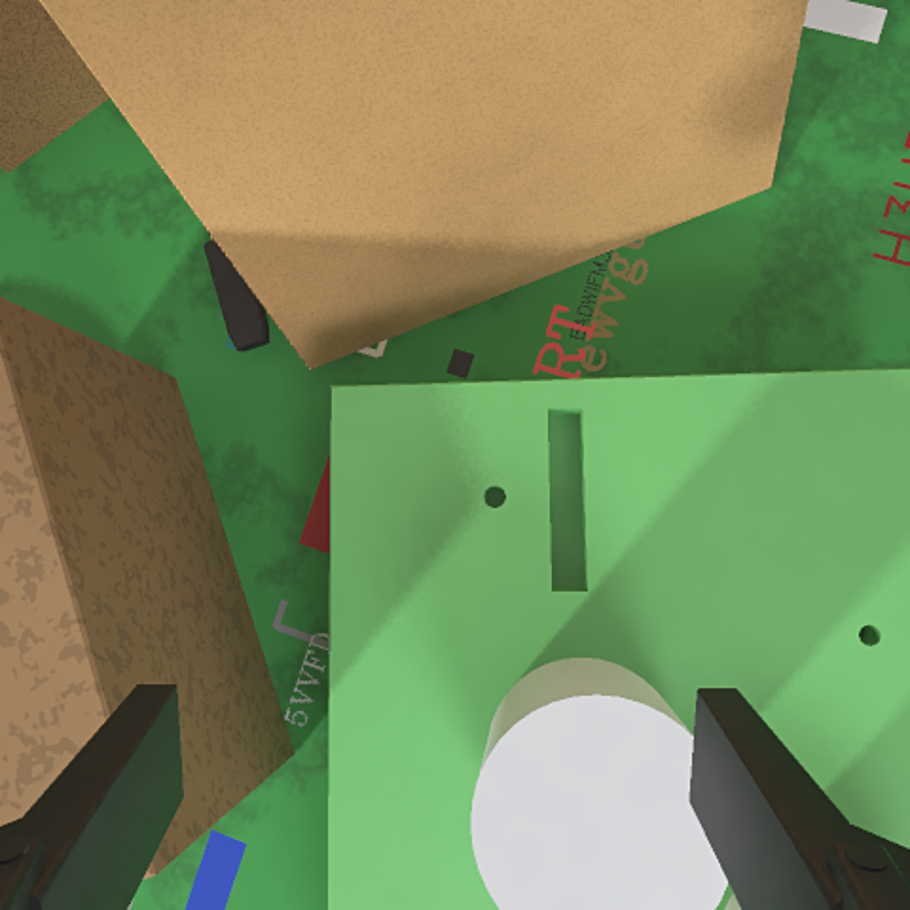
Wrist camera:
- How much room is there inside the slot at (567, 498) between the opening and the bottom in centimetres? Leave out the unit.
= 1.2
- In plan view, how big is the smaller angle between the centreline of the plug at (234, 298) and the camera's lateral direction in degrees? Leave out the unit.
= 73
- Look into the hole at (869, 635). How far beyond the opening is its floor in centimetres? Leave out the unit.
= 1.1
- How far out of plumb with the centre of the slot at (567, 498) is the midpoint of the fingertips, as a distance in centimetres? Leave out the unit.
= 5.5
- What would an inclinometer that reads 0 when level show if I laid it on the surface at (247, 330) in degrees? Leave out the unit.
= 5
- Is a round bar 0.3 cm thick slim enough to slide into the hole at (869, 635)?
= Yes.
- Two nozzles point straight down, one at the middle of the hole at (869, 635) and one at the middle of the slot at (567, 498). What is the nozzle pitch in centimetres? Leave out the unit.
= 8.8
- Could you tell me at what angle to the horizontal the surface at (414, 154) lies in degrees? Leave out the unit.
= 72
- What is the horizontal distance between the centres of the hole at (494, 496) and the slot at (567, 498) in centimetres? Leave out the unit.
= 2.0
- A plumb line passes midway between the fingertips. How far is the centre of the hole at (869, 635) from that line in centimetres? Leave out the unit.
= 10.7
